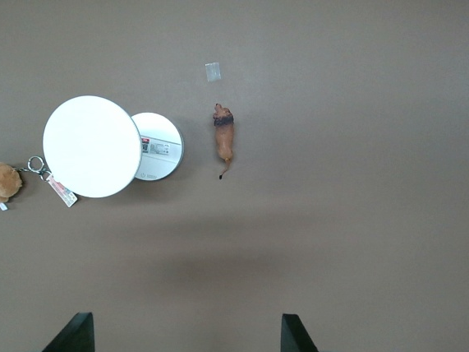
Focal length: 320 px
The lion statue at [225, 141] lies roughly 41.2 cm from the fingertips.
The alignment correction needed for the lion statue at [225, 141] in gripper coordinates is 3.8 cm right and 12.9 cm up.
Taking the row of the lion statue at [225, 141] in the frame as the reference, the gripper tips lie below it.
